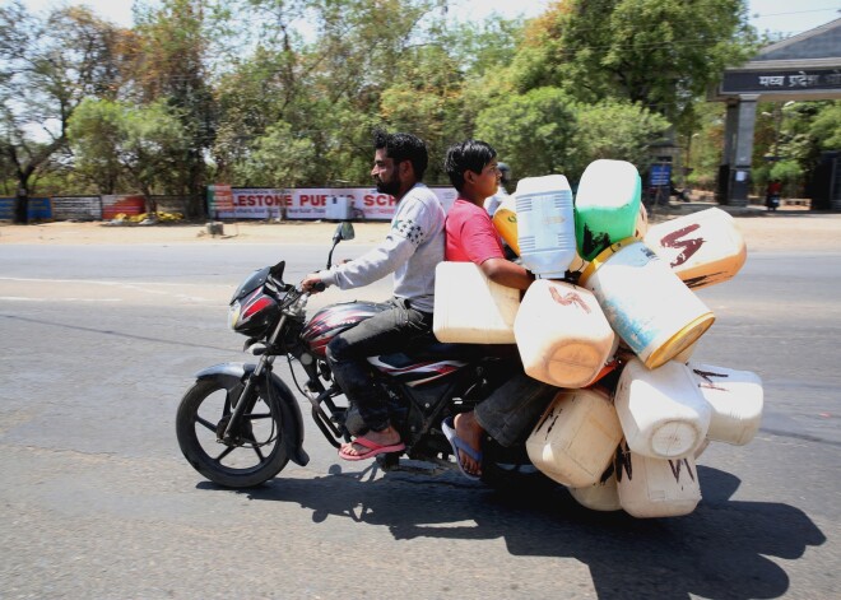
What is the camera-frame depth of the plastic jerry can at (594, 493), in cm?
287.7
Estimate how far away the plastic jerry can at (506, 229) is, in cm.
285.5
